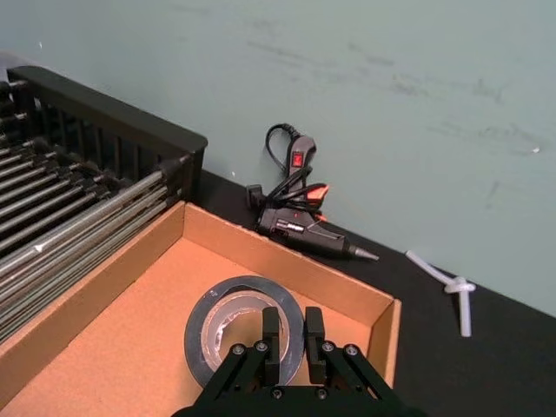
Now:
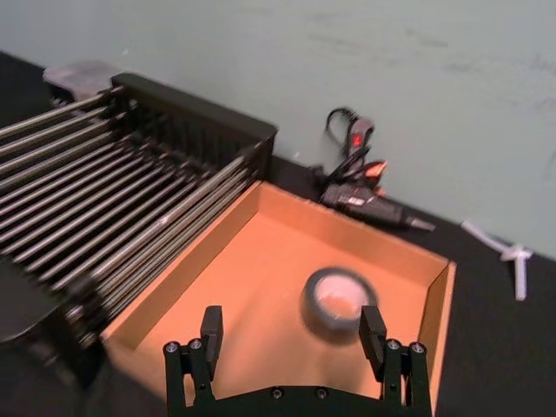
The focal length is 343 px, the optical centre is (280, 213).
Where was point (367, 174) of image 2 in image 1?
[308, 197]
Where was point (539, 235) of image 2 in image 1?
[481, 267]
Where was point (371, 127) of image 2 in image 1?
[313, 146]
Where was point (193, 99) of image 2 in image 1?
[110, 102]
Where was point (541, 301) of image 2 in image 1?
[485, 338]
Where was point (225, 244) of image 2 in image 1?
[137, 276]
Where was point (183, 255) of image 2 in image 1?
[71, 293]
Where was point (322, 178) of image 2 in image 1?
[259, 200]
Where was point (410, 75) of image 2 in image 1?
[354, 93]
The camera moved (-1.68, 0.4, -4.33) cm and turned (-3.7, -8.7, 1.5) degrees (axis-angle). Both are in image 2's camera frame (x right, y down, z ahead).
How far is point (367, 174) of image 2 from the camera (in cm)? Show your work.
Same point in image 1: (308, 197)
Lens distortion: small
With the camera's turn undone = (308, 197) rotated by (3.7, 8.7, -1.5) degrees = (361, 173)
Disparity in x = 361 − 367 = -6 px, too small to triangulate
Estimated depth ≈ 37.0 cm
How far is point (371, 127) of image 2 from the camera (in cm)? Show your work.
Same point in image 1: (313, 146)
Lens distortion: small
With the camera's turn undone = (313, 146) rotated by (3.7, 8.7, -1.5) degrees = (366, 119)
Disparity in y = 119 − 127 = -8 px, too small to triangulate
Estimated depth ≈ 36.8 cm
